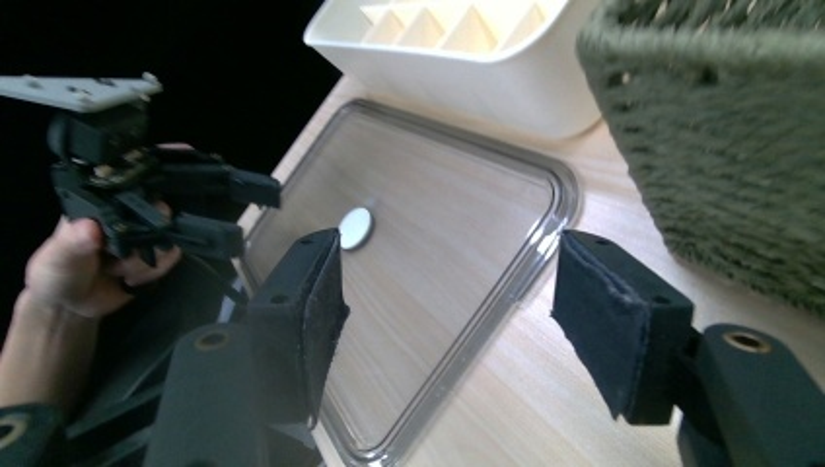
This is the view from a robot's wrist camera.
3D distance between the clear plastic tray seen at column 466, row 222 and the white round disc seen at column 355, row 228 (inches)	4.0
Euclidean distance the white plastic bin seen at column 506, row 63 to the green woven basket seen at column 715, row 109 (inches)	4.5
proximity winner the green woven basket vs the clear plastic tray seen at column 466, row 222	green woven basket
